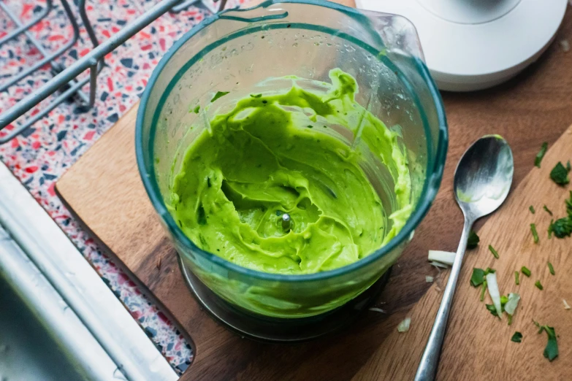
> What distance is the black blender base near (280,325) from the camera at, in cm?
approx. 44.9 cm
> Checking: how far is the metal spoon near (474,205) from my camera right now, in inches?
approx. 18.8 in
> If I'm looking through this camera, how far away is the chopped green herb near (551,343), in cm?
approx. 45.4 cm
